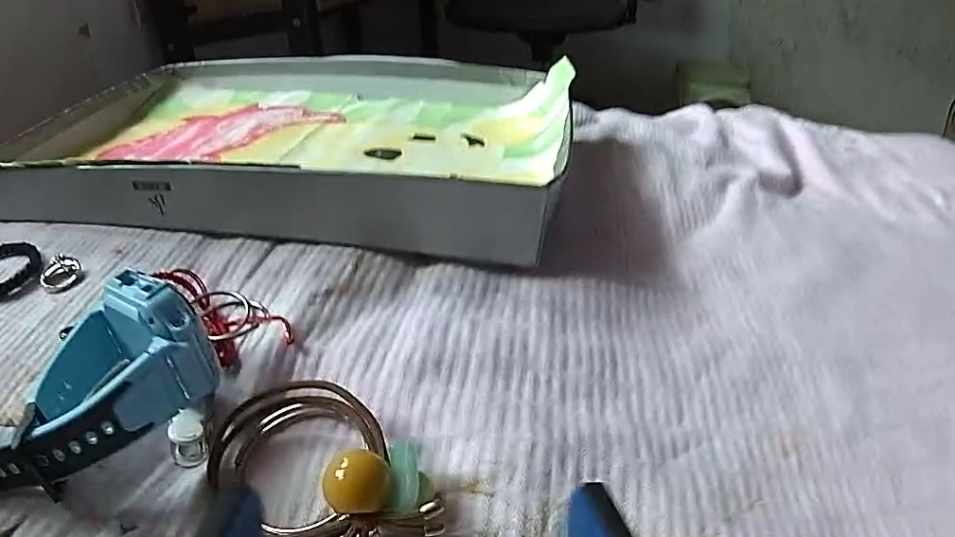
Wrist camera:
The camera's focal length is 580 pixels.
Where in the image can you see the grey box?
(264, 208)

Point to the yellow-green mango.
not visible

Give a pixel on a yellow bead, and its distance along the optical axis in m.
(354, 478), 0.139 m

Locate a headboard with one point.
not in the image

